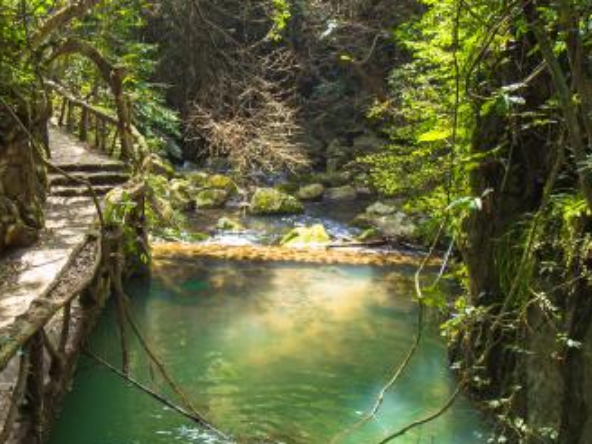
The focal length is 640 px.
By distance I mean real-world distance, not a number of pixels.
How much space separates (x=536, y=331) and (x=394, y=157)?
580cm

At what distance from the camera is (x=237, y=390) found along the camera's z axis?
24.9ft

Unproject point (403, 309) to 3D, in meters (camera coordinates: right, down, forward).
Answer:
(1.71, 1.43, 10.73)

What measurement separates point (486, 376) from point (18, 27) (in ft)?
22.9

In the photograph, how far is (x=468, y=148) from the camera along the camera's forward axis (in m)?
7.45

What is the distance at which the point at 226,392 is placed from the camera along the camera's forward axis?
751cm

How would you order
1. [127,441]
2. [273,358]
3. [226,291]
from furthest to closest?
[226,291], [273,358], [127,441]

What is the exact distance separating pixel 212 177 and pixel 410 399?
12.3m

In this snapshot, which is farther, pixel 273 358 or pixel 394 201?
pixel 394 201

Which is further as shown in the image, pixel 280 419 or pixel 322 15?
pixel 322 15

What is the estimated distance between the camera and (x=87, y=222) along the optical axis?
924 cm

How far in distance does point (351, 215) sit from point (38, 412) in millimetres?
13547

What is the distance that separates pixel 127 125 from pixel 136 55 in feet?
14.4

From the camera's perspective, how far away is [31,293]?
6.37m

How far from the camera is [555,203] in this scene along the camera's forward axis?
5.67m

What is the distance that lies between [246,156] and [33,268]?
143 inches

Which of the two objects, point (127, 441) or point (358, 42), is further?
point (358, 42)

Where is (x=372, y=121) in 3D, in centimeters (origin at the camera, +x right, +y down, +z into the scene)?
(246, -331, 2180)

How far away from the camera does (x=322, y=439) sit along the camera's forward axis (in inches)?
262

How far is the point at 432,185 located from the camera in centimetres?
1106

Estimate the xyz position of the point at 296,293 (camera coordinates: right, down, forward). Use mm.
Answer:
(-8, 1248, 11256)

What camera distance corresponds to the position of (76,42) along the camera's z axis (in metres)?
10.1

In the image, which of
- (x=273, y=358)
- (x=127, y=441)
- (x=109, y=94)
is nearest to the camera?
(x=127, y=441)
